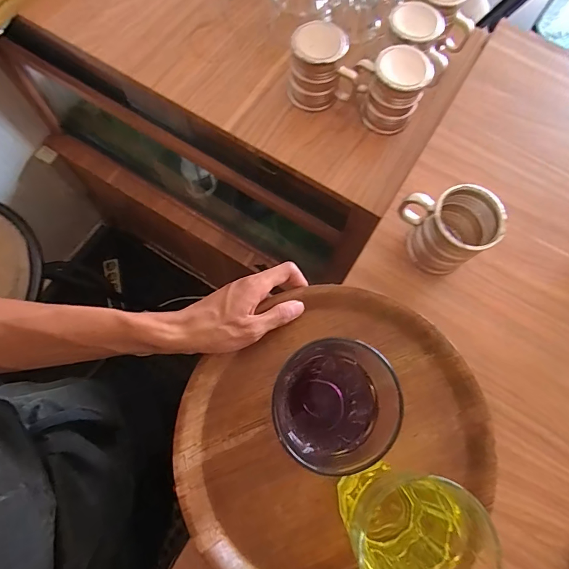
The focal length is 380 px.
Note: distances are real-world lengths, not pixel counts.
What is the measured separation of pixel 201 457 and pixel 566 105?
26.14 inches

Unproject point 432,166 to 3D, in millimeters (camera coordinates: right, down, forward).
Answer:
(200, -160, 510)

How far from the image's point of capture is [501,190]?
51.1 centimetres

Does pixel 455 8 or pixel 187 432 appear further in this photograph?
pixel 455 8

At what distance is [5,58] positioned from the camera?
32.93 inches

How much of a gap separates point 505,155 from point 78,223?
4.283 feet

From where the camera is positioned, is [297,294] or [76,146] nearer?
[297,294]

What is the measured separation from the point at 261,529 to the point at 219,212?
810 millimetres

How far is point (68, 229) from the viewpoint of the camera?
1.31 meters

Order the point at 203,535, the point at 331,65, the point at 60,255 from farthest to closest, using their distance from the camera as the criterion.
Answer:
1. the point at 60,255
2. the point at 331,65
3. the point at 203,535

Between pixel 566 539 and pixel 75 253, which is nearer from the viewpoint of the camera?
pixel 566 539

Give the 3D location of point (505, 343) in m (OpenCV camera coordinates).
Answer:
(0.260, 0.070, 0.445)

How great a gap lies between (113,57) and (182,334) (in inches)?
19.93

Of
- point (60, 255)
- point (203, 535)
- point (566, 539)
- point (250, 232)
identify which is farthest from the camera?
point (60, 255)

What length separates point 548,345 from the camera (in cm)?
44.6

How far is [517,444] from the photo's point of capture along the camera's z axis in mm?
420

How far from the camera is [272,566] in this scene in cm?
33.4

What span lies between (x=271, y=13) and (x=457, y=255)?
0.49 m

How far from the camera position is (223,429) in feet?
1.20

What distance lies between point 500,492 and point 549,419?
0.10 meters

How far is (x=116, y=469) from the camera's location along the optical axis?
1.528 ft

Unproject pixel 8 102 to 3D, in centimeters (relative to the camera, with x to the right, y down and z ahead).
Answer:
(-66.9, -44.1, 91.5)

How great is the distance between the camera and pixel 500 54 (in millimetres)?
565
